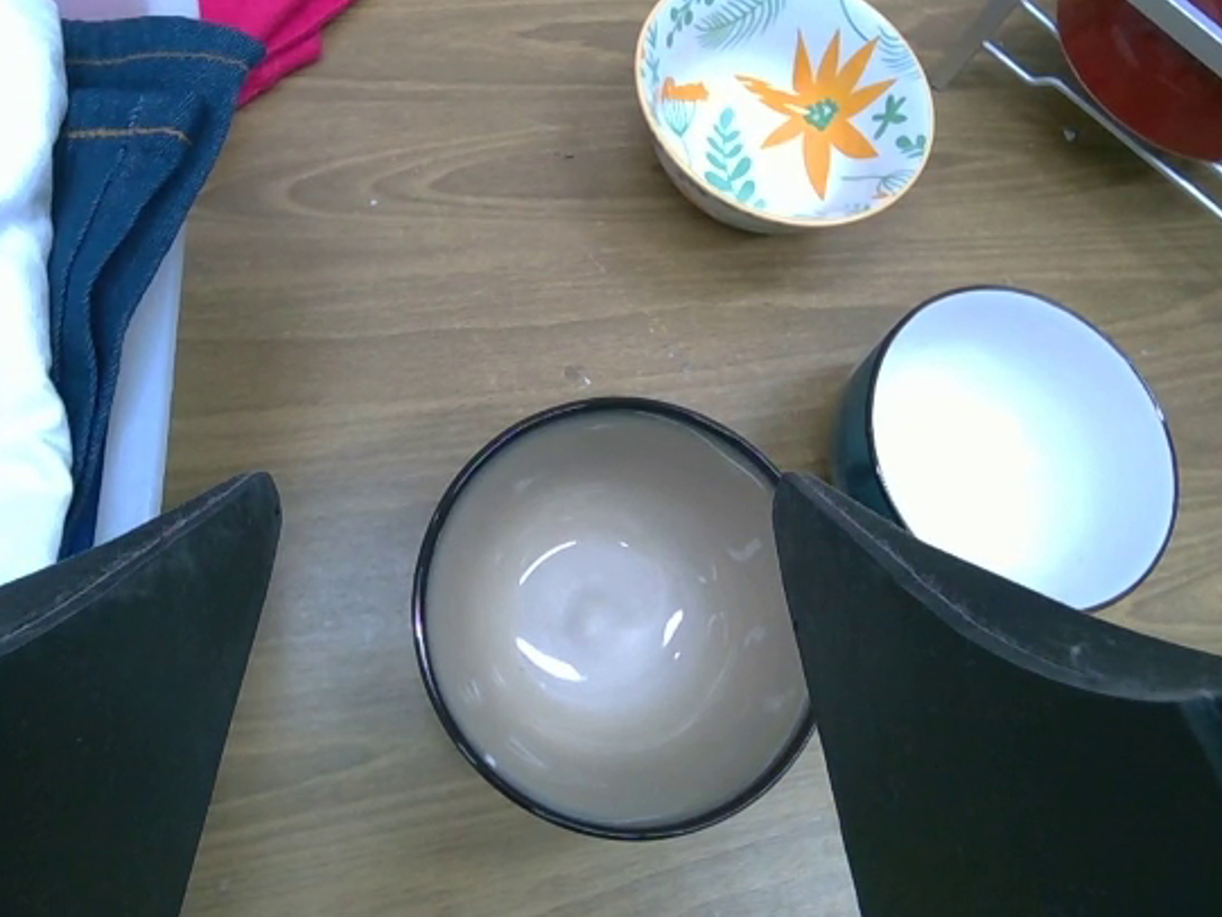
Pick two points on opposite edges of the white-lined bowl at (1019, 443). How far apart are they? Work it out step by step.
True span ≈ 11.5 cm
Opposite edges: (866, 360), (1175, 515)
Span in the image = √((1175 - 866)² + (515 - 360)²) = 346 px
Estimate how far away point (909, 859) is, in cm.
9.5
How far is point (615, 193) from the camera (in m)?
0.376
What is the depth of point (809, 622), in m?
0.132
